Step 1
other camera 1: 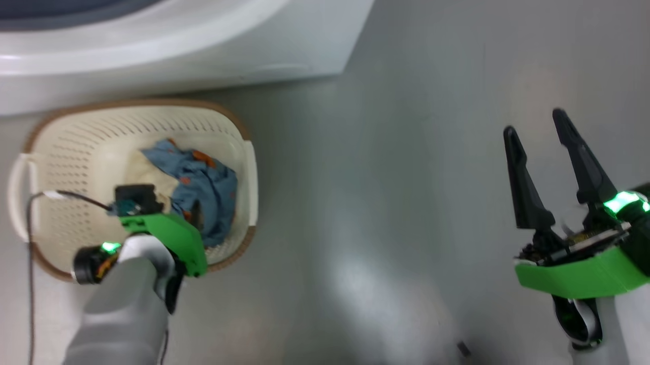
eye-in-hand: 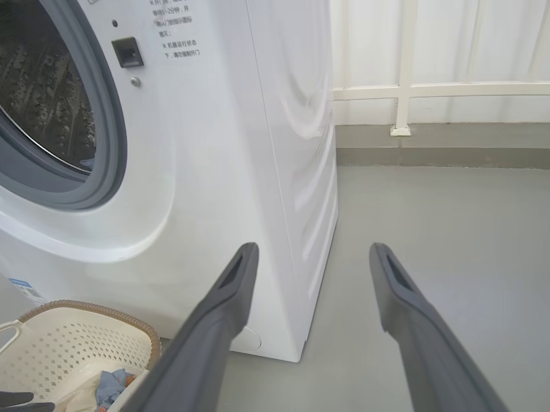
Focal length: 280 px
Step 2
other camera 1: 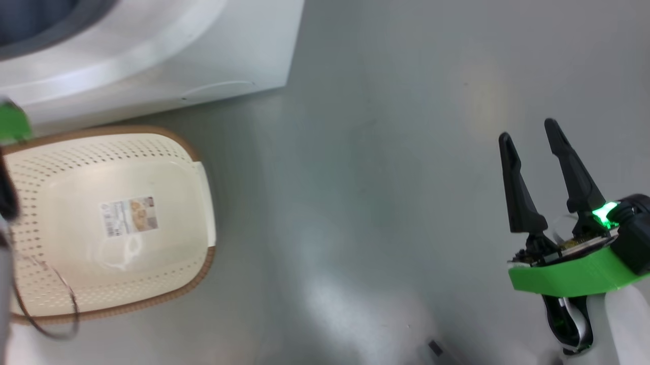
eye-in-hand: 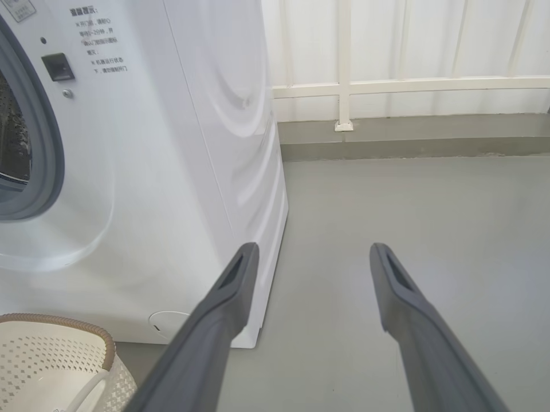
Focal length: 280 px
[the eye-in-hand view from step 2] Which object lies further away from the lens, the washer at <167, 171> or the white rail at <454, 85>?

The white rail

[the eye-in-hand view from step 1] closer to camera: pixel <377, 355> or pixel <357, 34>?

Pixel <377, 355>

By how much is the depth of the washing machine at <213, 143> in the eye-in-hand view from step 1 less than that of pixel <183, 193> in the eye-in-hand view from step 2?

0.045 metres

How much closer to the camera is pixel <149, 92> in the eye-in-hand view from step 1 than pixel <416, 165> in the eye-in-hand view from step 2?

0.611 metres

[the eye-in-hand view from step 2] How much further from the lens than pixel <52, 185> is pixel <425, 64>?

0.535 metres

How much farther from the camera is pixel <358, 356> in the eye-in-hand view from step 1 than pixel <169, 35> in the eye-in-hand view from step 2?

0.193 metres

